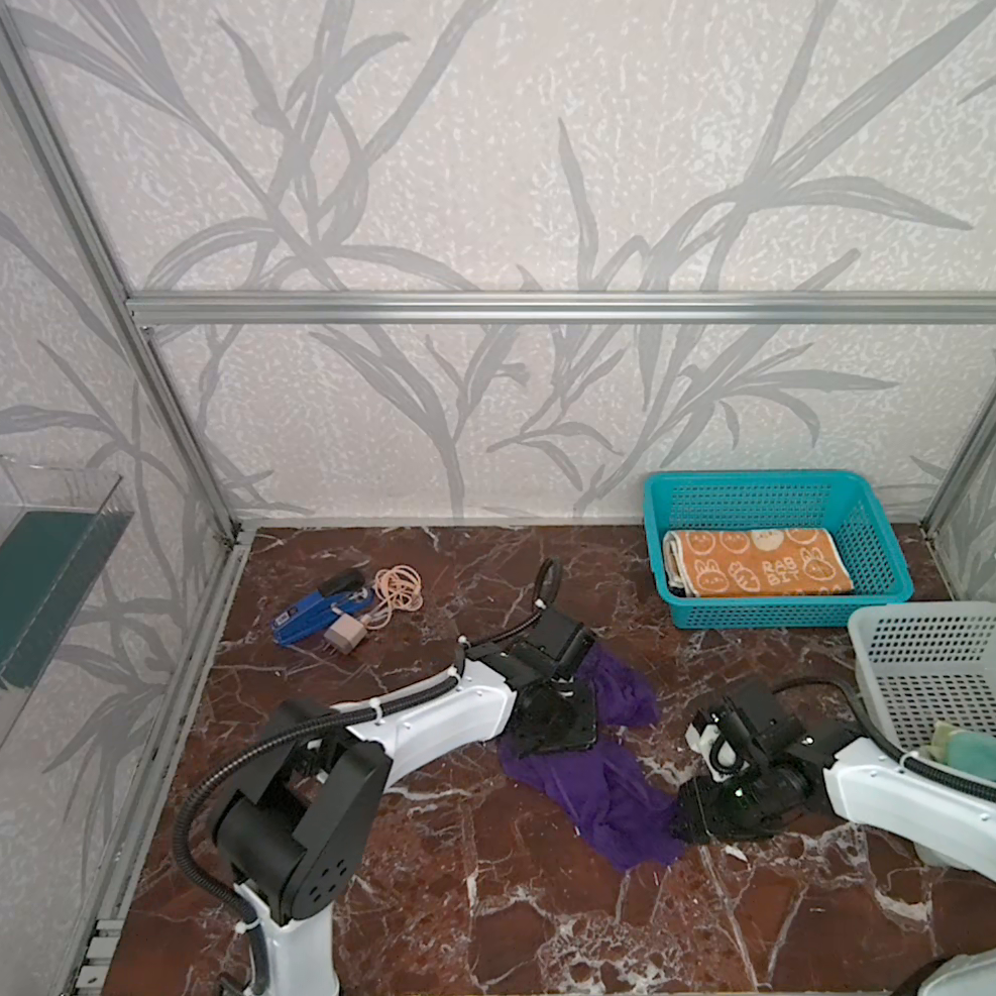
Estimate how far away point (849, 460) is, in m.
1.209
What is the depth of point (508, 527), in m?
1.245
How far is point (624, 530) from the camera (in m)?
1.246
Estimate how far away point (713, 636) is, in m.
1.103
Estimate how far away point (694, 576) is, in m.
1.122
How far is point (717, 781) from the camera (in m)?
0.809
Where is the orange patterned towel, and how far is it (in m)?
(704, 562), 1.140 m
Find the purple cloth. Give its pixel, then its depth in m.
(606, 793), 0.902 m
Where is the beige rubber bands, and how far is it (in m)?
(398, 587), 1.147 m
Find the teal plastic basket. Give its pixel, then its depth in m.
(843, 503), 1.195 m
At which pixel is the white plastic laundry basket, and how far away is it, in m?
(903, 671), 1.064 m
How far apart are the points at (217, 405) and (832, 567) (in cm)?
96.5
